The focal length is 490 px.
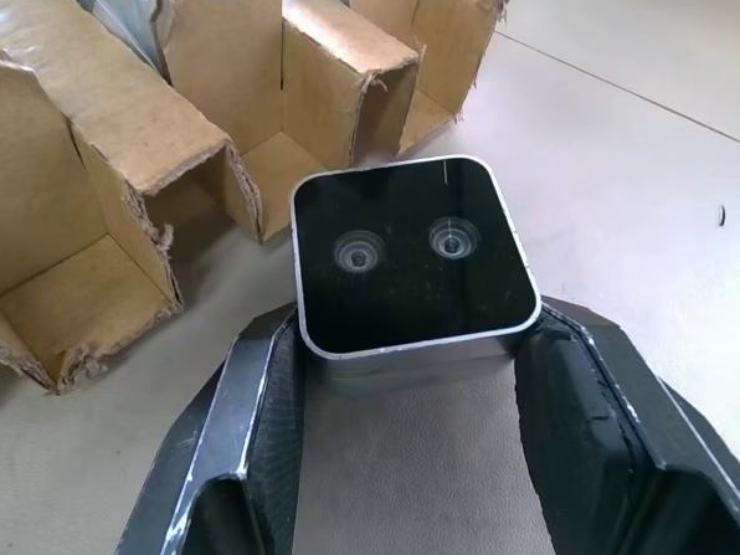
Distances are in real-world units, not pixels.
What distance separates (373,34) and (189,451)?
0.09 meters

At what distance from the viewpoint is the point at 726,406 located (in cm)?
11.1

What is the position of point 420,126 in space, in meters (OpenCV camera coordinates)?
(0.014, -0.044, 0.142)

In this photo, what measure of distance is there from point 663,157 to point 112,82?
15.3cm

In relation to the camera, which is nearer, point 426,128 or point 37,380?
point 37,380

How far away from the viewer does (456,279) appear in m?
0.09

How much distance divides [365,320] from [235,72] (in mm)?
62

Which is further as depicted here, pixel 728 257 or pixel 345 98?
pixel 728 257

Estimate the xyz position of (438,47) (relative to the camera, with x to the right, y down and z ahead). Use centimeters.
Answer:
(2.0, -6.6, 13.9)

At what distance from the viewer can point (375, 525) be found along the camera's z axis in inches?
3.48

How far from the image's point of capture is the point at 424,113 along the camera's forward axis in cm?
14.5

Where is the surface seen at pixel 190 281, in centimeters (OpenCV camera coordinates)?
(-4.1, 0.1, 11.0)

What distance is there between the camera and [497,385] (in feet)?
0.34

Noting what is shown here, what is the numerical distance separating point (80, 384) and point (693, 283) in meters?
0.15

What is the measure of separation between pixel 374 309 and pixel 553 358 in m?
0.03

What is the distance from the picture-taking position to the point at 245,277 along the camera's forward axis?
0.11m

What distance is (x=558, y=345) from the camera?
77mm

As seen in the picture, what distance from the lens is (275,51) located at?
10.8 centimetres

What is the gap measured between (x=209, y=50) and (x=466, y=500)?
10.1cm

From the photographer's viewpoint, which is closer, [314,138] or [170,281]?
[170,281]

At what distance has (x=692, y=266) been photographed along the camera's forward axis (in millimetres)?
131
